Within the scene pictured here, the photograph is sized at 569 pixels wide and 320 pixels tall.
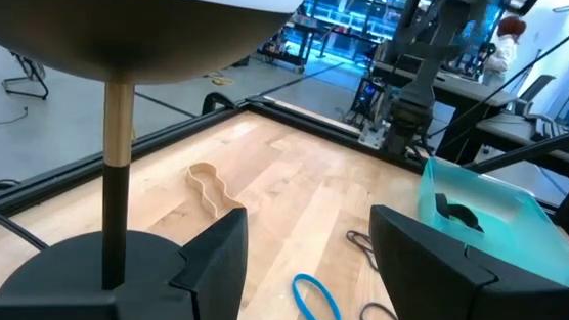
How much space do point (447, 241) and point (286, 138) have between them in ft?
2.111

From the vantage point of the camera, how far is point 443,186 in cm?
65.7

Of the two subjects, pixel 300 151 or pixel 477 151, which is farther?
pixel 477 151

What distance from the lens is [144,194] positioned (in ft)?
1.351

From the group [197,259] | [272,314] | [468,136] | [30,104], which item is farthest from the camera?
[30,104]

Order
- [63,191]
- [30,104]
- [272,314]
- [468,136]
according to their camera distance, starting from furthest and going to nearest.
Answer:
[30,104]
[468,136]
[63,191]
[272,314]

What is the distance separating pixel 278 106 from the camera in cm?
85.2

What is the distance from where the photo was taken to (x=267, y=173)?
0.553 meters

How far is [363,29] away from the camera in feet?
15.507

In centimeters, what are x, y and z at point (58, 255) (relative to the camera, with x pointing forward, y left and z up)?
(26.6, 18.5, -7.8)

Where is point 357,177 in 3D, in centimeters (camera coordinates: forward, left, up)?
(63.1, -13.8, -3.3)

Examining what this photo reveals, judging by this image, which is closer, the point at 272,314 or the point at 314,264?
the point at 272,314

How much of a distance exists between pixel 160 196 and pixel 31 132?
2216 millimetres

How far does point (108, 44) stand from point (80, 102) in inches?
119.41

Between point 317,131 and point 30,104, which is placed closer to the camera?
point 317,131

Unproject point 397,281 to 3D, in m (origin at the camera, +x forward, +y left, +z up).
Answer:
(0.088, -0.030, -0.032)

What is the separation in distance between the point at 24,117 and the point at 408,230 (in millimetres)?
2816

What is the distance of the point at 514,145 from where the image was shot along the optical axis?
104.3 cm

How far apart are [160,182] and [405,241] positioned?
41.4cm

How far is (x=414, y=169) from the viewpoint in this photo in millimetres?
727

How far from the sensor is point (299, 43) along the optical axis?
5215 millimetres

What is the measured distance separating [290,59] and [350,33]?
1.023 meters

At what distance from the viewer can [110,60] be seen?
0.119 meters
